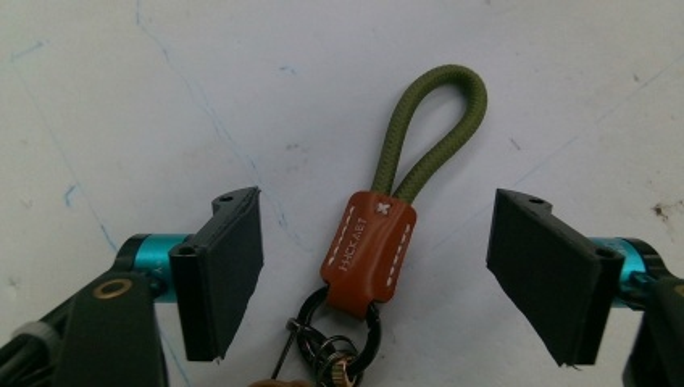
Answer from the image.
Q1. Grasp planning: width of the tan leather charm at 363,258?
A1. Best guess: 2.2 cm.

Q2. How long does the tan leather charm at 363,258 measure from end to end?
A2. It measures roughly 3.9 cm.

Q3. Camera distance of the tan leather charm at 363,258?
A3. Its depth is about 10.9 cm.

